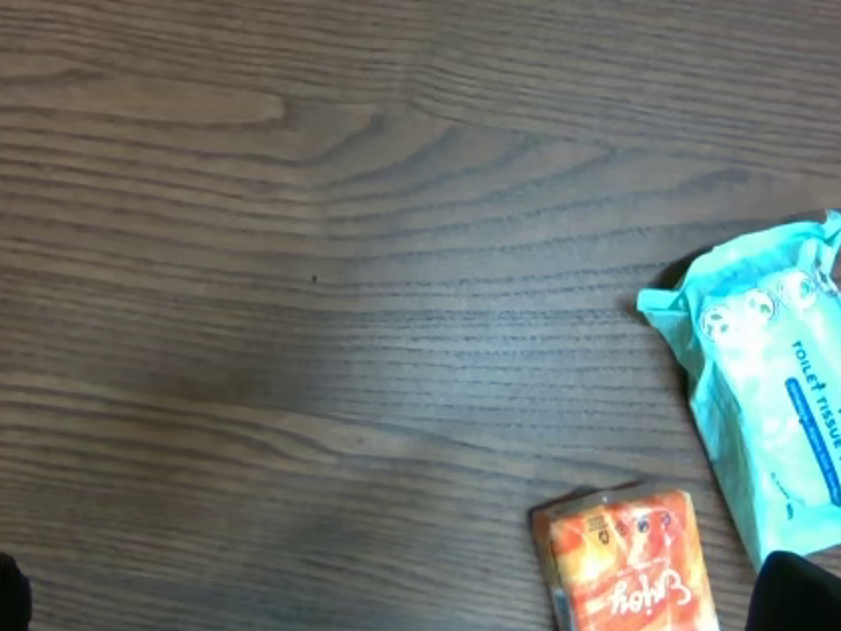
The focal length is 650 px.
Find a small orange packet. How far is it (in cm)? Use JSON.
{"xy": [617, 537], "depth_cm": 22.9}
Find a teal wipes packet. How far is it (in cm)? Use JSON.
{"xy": [825, 461], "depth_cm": 22.7}
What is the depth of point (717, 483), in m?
0.255
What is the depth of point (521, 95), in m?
0.259
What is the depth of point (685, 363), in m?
0.249
